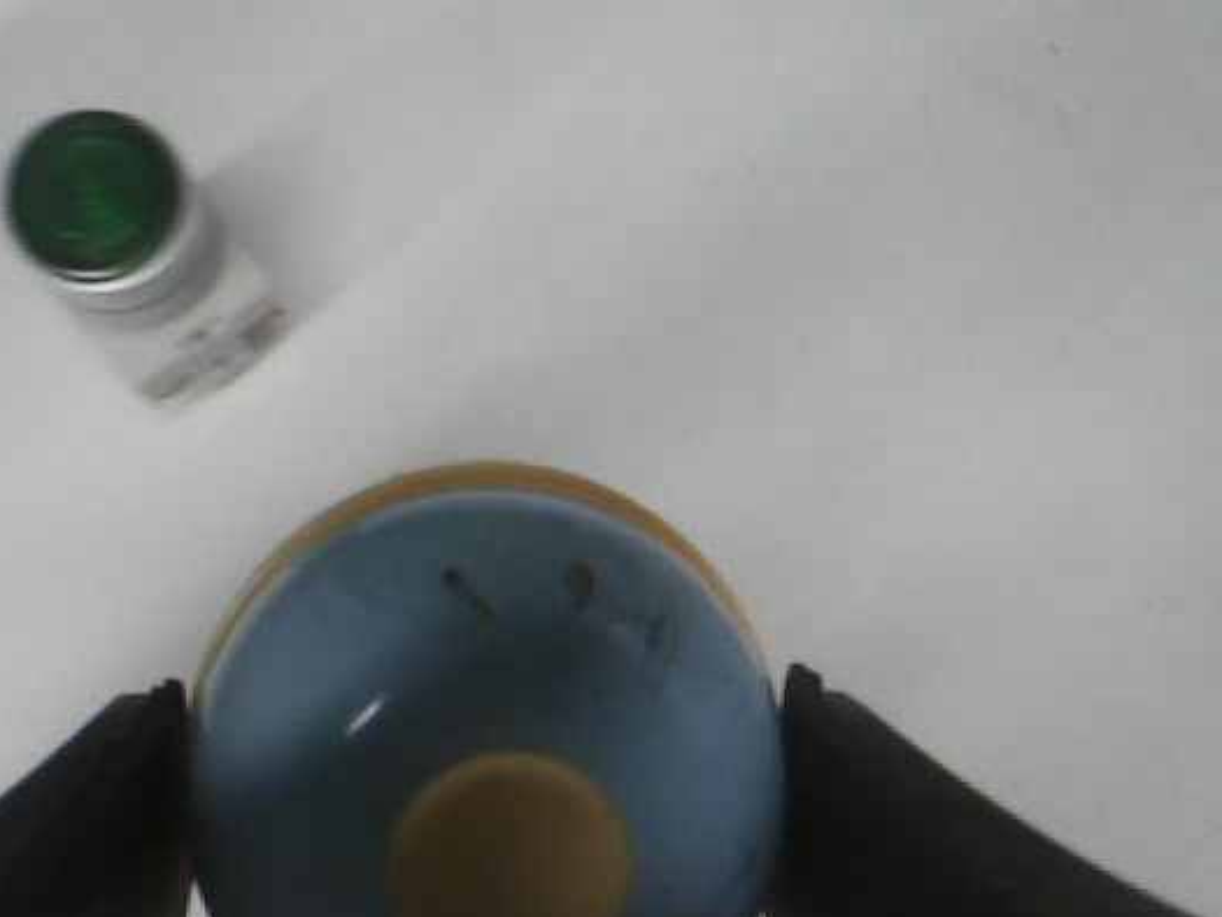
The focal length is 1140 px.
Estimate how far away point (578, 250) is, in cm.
25.4
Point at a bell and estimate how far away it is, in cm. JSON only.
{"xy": [487, 783], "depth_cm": 9.2}
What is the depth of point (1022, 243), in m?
0.27
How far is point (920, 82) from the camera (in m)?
0.27
